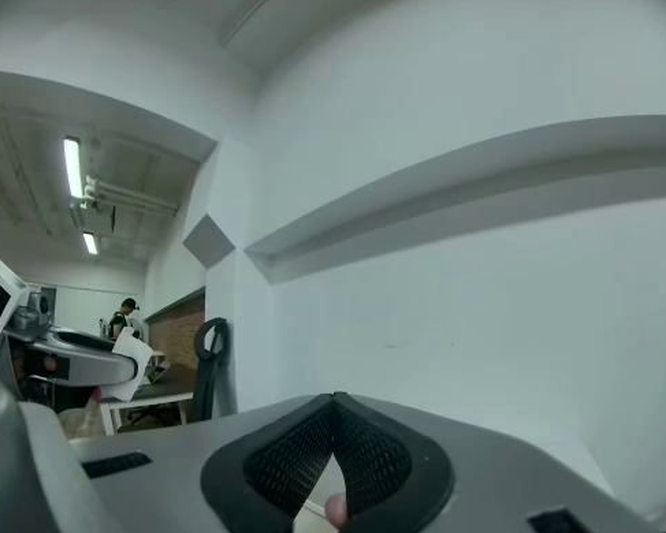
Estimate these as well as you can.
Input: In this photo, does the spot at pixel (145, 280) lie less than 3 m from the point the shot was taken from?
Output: no
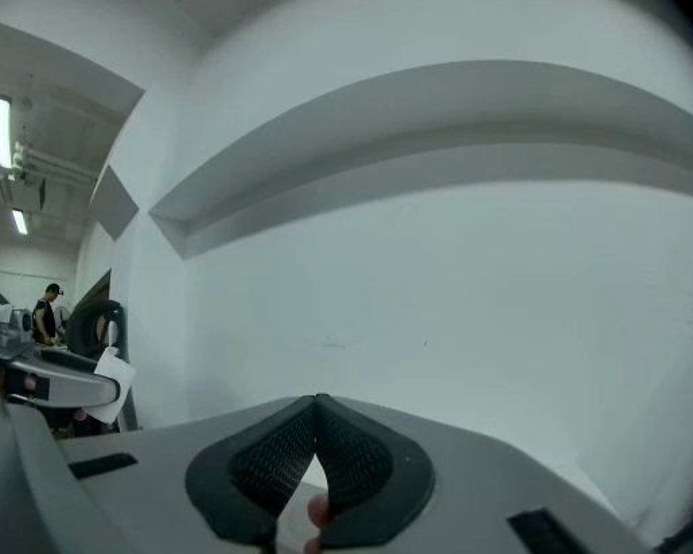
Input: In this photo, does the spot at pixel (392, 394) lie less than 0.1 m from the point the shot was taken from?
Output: no
